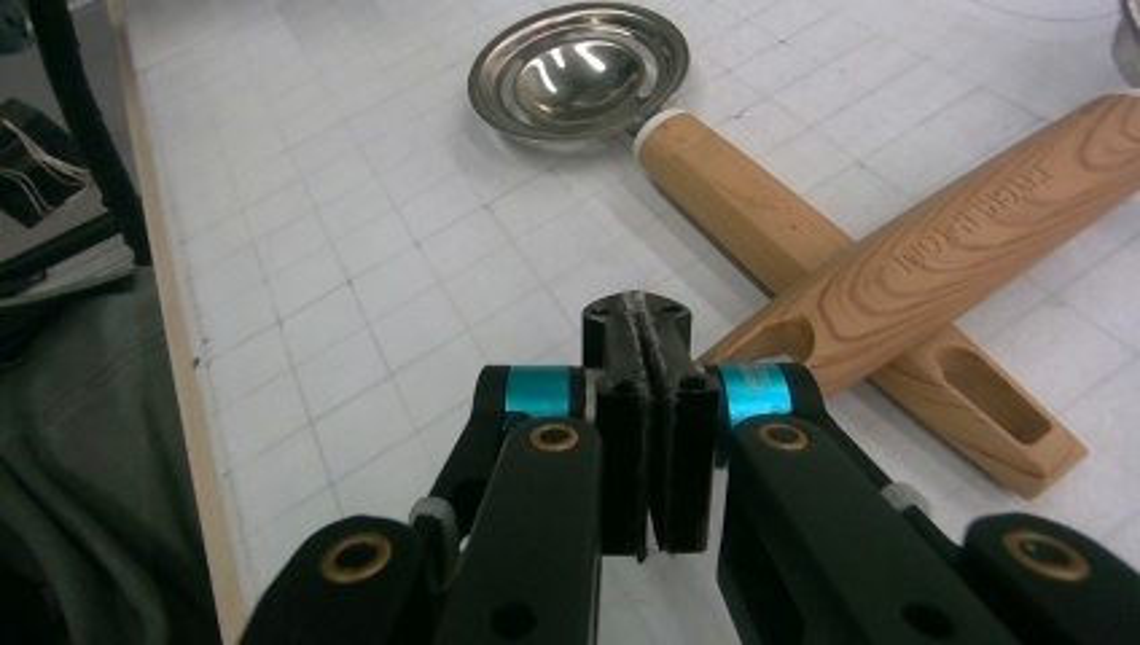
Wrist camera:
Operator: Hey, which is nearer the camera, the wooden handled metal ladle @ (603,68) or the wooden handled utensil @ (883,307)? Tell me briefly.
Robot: The nearer one is the wooden handled utensil.
